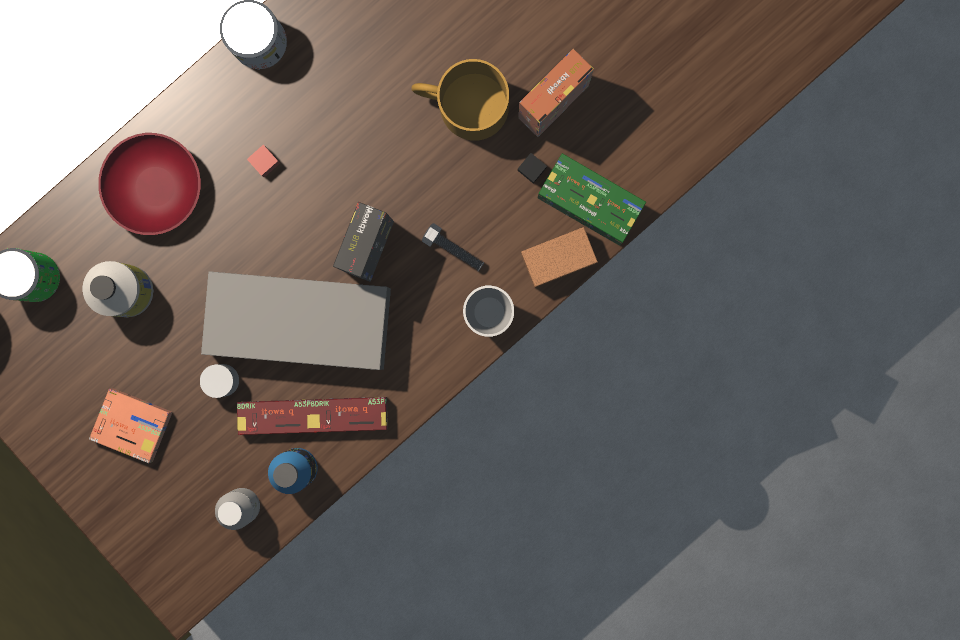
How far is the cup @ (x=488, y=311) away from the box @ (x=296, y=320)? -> About 0.26 metres.
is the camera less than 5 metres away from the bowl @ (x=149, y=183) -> Yep.
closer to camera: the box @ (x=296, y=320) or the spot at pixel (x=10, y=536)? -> The box @ (x=296, y=320).
